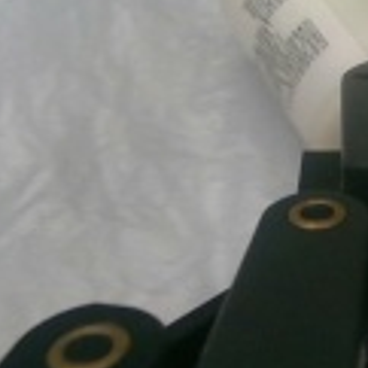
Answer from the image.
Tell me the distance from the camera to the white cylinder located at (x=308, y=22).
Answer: Around 118 millimeters.
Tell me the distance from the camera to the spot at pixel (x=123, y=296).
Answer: Around 130 millimeters.
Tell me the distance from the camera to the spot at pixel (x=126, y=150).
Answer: Around 145 millimeters.
